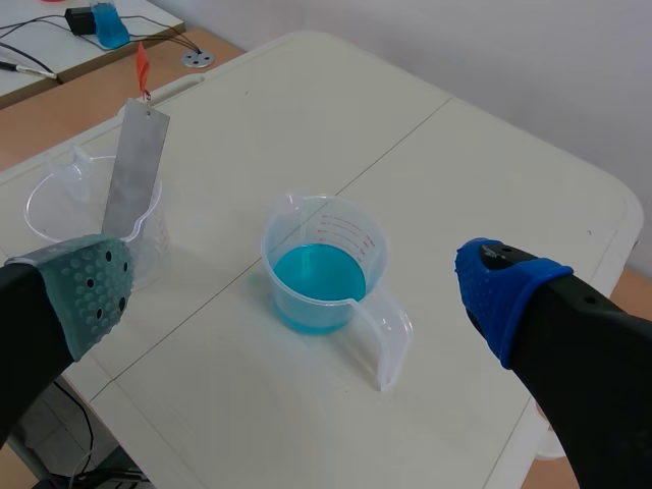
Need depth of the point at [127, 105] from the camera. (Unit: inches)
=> About 11.8 in.
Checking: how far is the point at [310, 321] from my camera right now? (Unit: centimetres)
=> About 30.0 cm.
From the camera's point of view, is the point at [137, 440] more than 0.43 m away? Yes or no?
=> No.
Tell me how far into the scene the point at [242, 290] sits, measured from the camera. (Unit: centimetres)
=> About 35.3 cm.
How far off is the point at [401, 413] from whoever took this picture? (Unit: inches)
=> About 12.0 in.
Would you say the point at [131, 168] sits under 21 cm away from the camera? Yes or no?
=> No.
